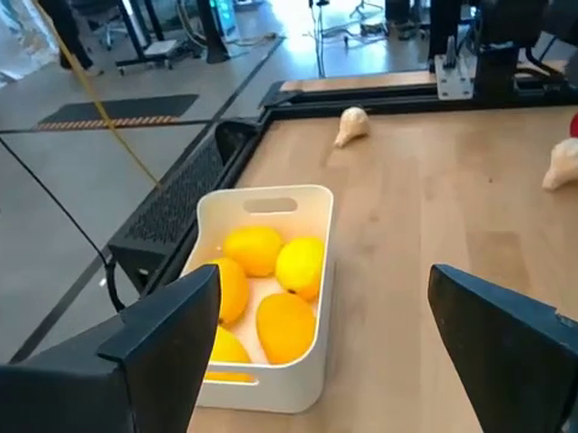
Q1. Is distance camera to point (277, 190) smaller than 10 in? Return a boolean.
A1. false

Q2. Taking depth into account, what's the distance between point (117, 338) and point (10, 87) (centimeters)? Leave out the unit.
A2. 570.7

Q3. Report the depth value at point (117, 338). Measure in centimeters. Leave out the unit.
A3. 6.6

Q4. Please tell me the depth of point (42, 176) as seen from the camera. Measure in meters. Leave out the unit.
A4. 2.619

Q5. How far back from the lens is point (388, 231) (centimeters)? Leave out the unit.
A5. 43.4

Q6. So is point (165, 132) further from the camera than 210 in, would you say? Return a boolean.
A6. false

